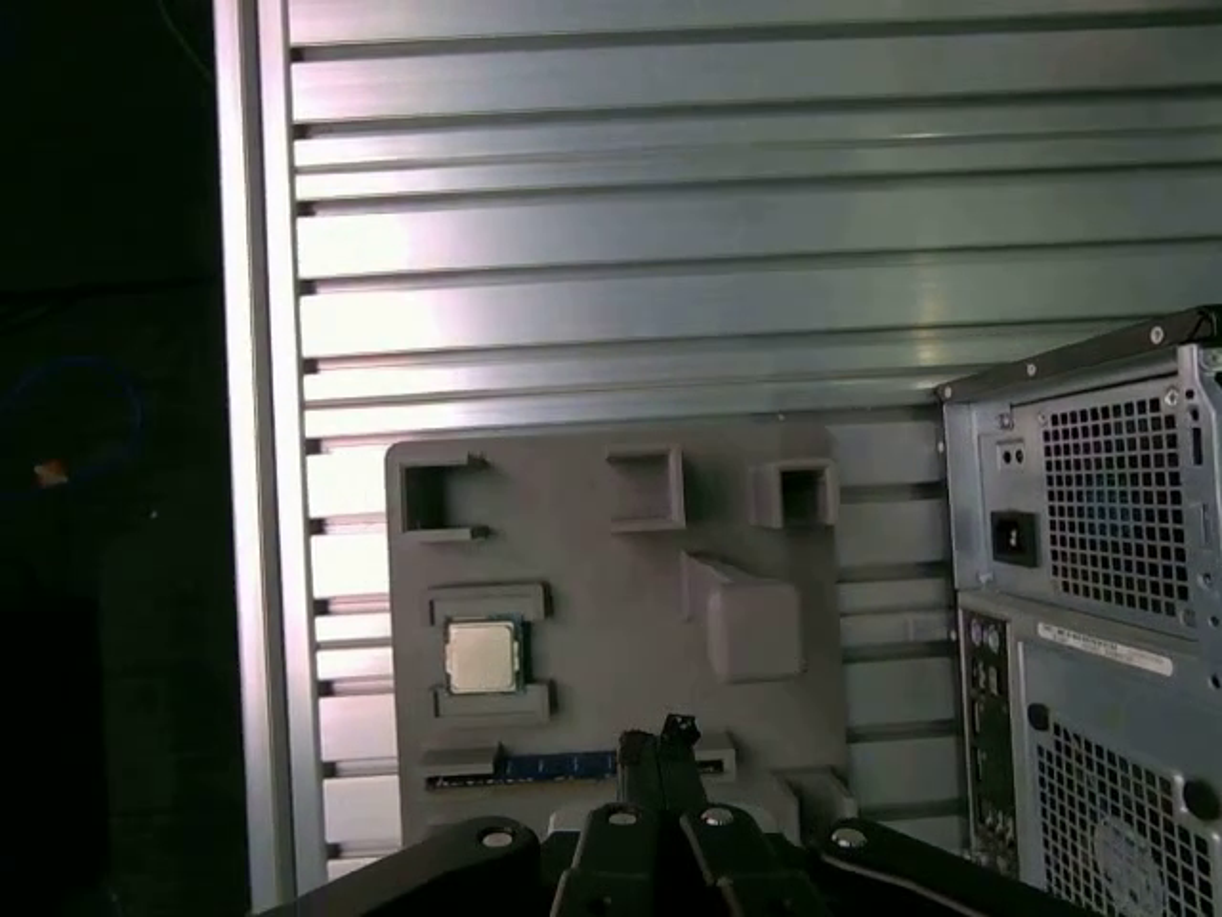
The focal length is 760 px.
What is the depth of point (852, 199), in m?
0.39
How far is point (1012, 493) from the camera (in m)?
0.34
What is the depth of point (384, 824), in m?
0.37
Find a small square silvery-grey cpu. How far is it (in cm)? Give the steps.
Position in the image: (482, 648)
Endpoints: (445, 658), (519, 655)
Size in pixels = sqrt((519 - 445)^2 + (658 - 655)^2) = 74 px
Actual size: about 3.5 cm
Depth = focal length * actual size / size in pixels = 760 * 3.5 / 74 = 35.9 cm
